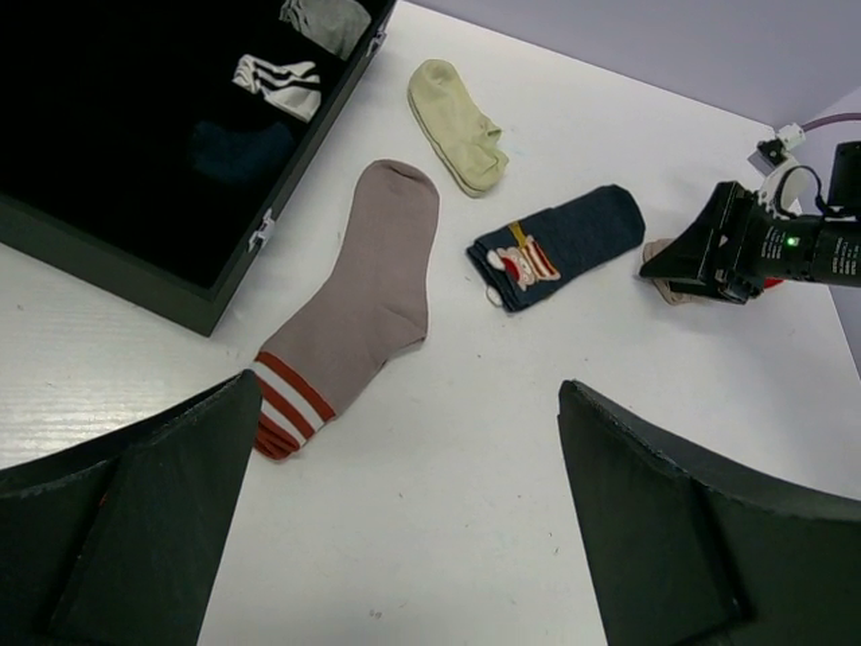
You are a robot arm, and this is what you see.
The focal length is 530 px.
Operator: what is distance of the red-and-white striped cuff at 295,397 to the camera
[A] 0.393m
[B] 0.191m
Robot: A
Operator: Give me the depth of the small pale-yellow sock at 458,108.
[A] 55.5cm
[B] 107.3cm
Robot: A
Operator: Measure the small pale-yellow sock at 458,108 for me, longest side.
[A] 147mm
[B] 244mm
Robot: A
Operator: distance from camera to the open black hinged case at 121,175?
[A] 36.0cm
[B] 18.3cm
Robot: A
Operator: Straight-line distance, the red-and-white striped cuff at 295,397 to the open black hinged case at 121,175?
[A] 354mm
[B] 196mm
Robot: B
